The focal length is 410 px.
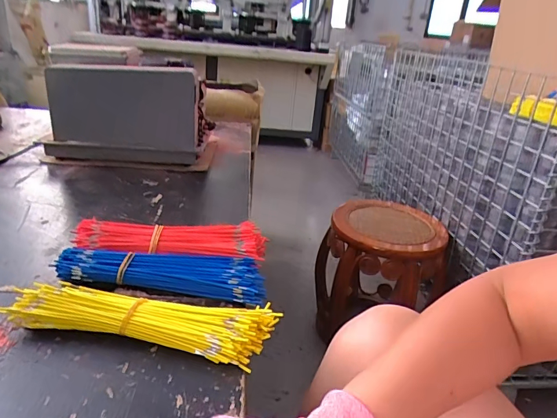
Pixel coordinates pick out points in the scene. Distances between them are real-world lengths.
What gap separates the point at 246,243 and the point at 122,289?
16.7cm

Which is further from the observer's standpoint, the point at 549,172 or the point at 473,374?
the point at 549,172

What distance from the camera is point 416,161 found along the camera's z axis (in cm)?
131.3

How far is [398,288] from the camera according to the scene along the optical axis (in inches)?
40.75

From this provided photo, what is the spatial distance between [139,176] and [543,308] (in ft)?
2.334

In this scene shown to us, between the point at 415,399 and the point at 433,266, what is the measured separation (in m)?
0.869

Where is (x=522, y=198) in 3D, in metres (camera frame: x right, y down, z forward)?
(0.508, -0.022, 0.846)

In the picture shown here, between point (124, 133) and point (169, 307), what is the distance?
55.2cm

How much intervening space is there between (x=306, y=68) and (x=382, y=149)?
111.3 centimetres

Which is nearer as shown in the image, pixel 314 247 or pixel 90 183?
pixel 90 183

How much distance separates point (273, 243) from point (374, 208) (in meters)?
0.770

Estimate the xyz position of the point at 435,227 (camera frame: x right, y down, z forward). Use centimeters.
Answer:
(44.6, 5.3, 115.1)

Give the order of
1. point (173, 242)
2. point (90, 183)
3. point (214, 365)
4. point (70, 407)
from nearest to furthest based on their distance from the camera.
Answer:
point (70, 407) < point (214, 365) < point (173, 242) < point (90, 183)

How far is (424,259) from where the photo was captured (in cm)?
103.0

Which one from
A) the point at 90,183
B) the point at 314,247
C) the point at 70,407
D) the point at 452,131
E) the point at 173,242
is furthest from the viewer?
the point at 314,247

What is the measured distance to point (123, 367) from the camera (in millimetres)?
383

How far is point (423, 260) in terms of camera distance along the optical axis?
1.034m

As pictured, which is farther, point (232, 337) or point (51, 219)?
point (51, 219)

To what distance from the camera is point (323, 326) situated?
1219 millimetres

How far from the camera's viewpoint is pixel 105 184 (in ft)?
2.511

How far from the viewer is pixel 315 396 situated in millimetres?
447

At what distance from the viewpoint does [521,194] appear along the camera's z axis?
878 mm

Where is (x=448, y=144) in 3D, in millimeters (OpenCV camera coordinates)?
(470, -179, 1124)
